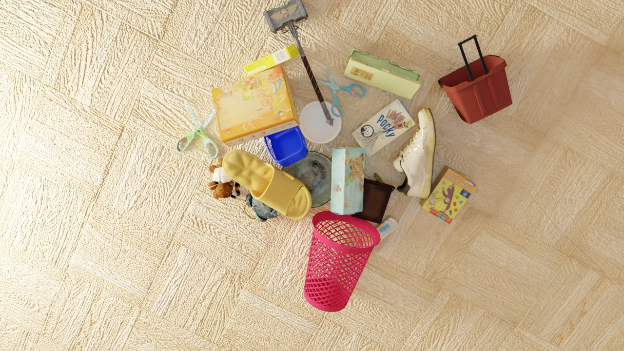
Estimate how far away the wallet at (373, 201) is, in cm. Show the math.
Opposite edges: (380, 182), (367, 220)
Real span across the line of sight ~ 11.0 cm
Span in pixels = sqrt((380 - 367)**2 + (220 - 182)**2) = 40 px
Focal length ~ 450 px
Distance = focal length * real span / span in pixels = 450 * 11.0 / 40 = 123.8 cm
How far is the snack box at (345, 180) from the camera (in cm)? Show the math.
Opposite edges: (348, 147), (346, 214)
Real span across the line of sight ~ 17.7 cm
Span in pixels = sqrt((348 - 346)**2 + (214 - 147)**2) = 67 px
Distance = focal length * real span / span in pixels = 450 * 17.7 / 67 = 118.9 cm
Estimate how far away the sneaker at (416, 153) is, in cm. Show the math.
Opposite edges: (423, 108), (414, 197)
Real span across the line of sight ~ 23.2 cm
Span in pixels = sqrt((423 - 414)**2 + (197 - 108)**2) = 89 px
Distance = focal length * real span / span in pixels = 450 * 23.2 / 89 = 117.3 cm
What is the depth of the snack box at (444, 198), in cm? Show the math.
Opposite edges: (461, 175), (433, 215)
Real span across the line of sight ~ 13.0 cm
Span in pixels = sqrt((461 - 433)**2 + (215 - 175)**2) = 49 px
Distance = focal length * real span / span in pixels = 450 * 13.0 / 49 = 119.4 cm
